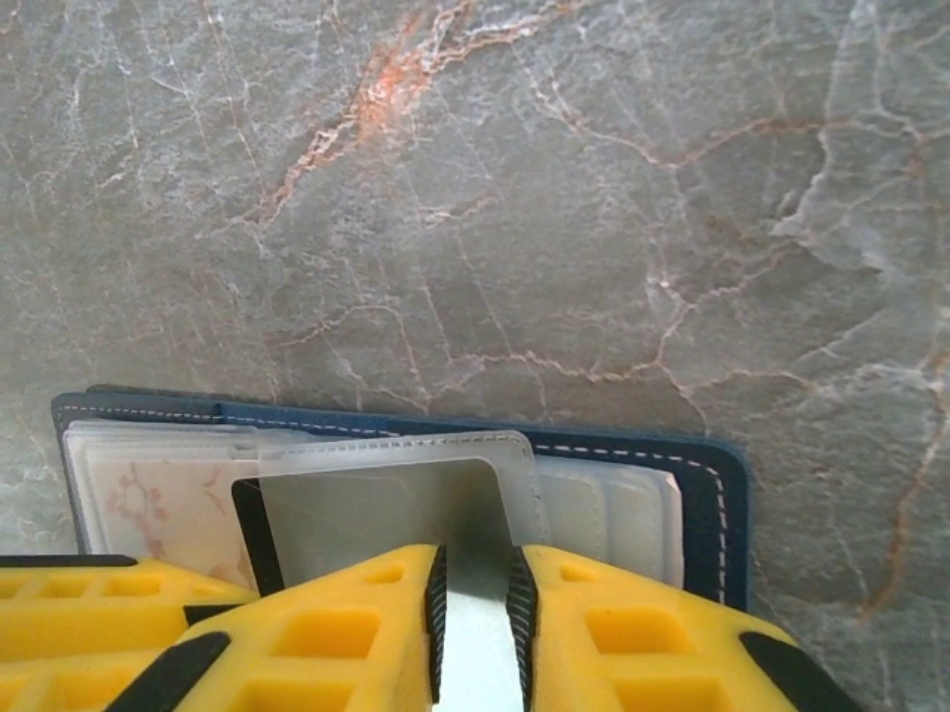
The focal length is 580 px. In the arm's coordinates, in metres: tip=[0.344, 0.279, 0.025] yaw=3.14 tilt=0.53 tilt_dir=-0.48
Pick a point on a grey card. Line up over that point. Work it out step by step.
Grey card: pixel (394, 505)
Where the gripper would land: (489, 562)
Offset right in the image ≈ -0.017 m
Offset up in the image ≈ 0.007 m
Image right, in the arm's axes = (cos(yaw), sin(yaw)) = (cos(3.14), sin(3.14)) = (-1.000, 0.002)
Image up, in the arm's axes = (-sin(yaw), cos(yaw)) = (-0.002, -1.000)
Move = offset right × image right + offset up × image up = -0.017 × (-1.000, 0.002) + 0.007 × (-0.002, -1.000) = (0.017, -0.007) m
New position = tip + move = (0.344, 0.279) + (0.017, -0.007) = (0.361, 0.272) m
Distance to move = √(0.017² + (-0.007)²) = 0.018 m
Lined up before moving (within 0.02 m)? 0.018 < 0.02, so yes
